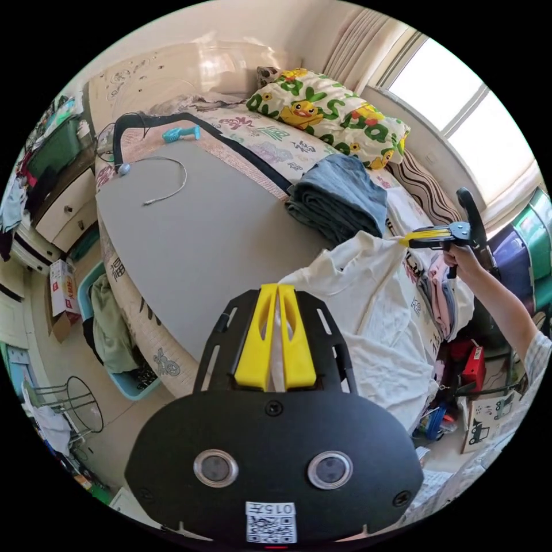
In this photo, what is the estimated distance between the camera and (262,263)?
1.290ft

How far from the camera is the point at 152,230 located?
0.347m

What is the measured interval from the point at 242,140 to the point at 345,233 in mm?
643

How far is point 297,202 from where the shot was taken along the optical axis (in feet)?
1.289

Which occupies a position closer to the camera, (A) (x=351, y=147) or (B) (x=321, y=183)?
(B) (x=321, y=183)

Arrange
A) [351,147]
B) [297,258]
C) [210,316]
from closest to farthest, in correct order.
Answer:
[210,316] < [297,258] < [351,147]

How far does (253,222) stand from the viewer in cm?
42.5

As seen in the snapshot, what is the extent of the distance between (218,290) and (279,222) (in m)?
0.253

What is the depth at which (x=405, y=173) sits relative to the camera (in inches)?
33.57

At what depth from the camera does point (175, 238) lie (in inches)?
14.10

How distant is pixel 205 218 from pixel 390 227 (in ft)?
2.352

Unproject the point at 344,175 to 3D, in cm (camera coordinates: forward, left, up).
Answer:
(41.4, -20.8, 32.9)

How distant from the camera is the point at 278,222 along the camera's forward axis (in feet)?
1.461

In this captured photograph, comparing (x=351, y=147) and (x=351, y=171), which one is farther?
(x=351, y=147)

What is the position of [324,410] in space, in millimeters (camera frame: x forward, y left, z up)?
(44, -16, -45)

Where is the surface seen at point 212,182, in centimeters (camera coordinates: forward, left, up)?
(43.9, 21.2, 31.9)

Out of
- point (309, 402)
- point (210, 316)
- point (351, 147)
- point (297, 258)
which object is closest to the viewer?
point (309, 402)

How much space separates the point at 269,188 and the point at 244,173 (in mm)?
112

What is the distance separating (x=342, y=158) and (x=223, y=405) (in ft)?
2.135

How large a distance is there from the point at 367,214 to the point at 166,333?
542mm

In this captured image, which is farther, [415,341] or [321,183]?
[415,341]

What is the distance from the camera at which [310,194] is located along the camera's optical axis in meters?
0.356

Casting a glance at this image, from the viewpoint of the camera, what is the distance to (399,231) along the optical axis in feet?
1.847
